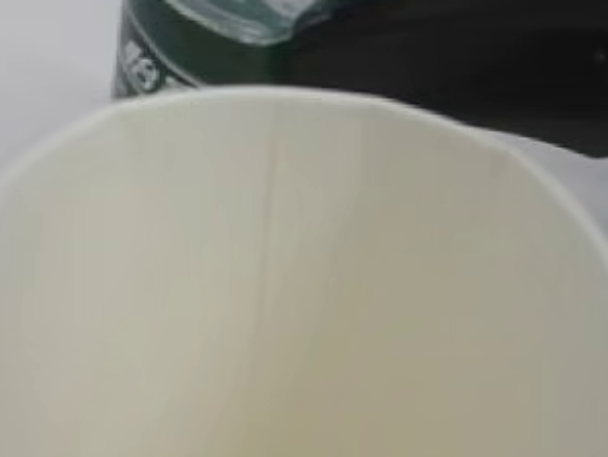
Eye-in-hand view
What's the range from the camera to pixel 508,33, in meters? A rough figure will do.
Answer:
It's 0.18 meters away.
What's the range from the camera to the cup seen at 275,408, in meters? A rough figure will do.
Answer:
It's 0.14 meters away.
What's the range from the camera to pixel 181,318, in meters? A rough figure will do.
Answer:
It's 0.12 meters away.
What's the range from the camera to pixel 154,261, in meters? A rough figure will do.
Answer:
It's 0.12 meters away.
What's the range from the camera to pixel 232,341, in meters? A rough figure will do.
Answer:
It's 0.13 meters away.
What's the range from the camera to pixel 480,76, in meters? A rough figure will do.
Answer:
It's 0.19 meters away.
